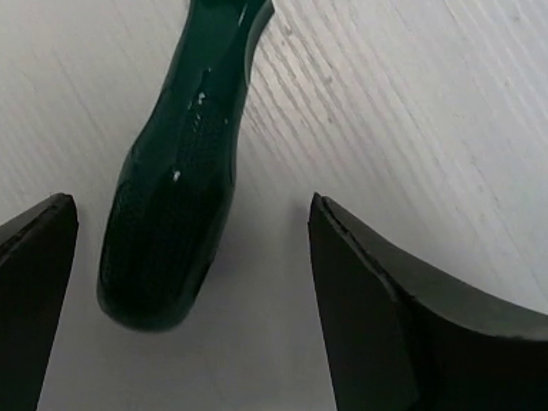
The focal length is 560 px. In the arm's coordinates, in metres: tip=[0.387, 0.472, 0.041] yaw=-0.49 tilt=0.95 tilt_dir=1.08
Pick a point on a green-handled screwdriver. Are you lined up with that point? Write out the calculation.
Green-handled screwdriver: at (175, 189)
Where the gripper would land, going straight down: (191, 210)
Error right in the image ≈ -0.004 m
Error up in the image ≈ 0.005 m
Image right, in the arm's axes = (cos(yaw), sin(yaw)) = (cos(-0.49), sin(-0.49)) = (0.882, -0.471)
Image up, in the arm's axes = (-sin(yaw), cos(yaw)) = (0.471, 0.882)
Move = error right × image right + error up × image up = -0.004 × (0.882, -0.471) + 0.005 × (0.471, 0.882) = (-0.001, 0.006) m
New position = tip + move = (0.387, 0.472) + (-0.001, 0.006) = (0.386, 0.478) m
Length of the move = √((-0.001)² + 0.006²) = 0.006 m
Lined up (within 0.02 m)? 0.006 < 0.02, so yes
